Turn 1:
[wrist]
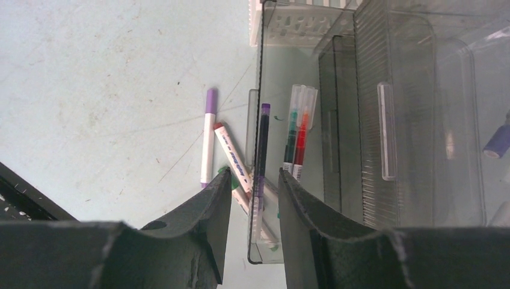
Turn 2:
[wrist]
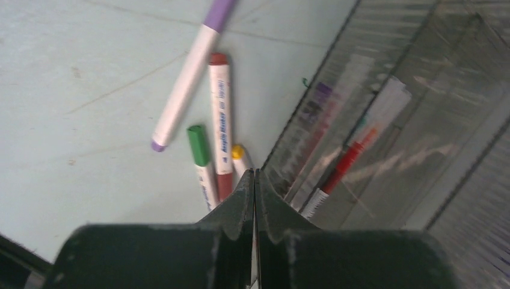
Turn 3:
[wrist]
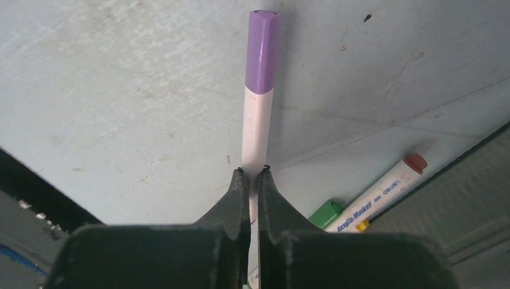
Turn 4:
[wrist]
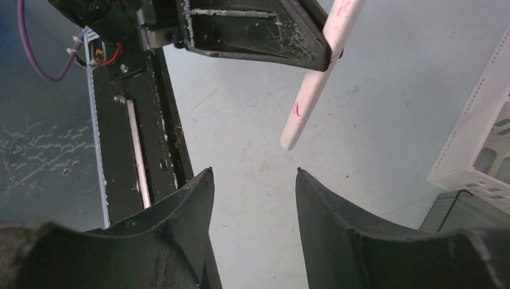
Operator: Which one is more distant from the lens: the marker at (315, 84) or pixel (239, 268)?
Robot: Probably pixel (239, 268).
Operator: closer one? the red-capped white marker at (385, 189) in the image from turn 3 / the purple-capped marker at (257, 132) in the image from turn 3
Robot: The purple-capped marker is closer.
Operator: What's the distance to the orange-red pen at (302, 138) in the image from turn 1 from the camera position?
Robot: About 274 millimeters.
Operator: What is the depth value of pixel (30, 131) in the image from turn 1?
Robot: It's roughly 310 millimeters from the lens.
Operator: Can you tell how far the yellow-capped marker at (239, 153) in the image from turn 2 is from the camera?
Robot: Estimated at 211 millimeters.
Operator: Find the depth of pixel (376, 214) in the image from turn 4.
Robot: Approximately 327 millimeters.
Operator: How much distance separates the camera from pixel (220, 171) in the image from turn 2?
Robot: About 208 millimeters from the camera.
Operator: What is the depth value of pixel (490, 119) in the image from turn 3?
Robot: I'd estimate 140 millimeters.
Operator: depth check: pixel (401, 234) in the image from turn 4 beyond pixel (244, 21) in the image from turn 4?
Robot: Nope.
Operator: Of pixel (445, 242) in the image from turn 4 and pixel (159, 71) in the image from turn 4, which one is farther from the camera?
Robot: Pixel (159, 71) in the image from turn 4, by depth.
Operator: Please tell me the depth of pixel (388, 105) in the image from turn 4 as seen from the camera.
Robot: Approximately 358 millimeters.
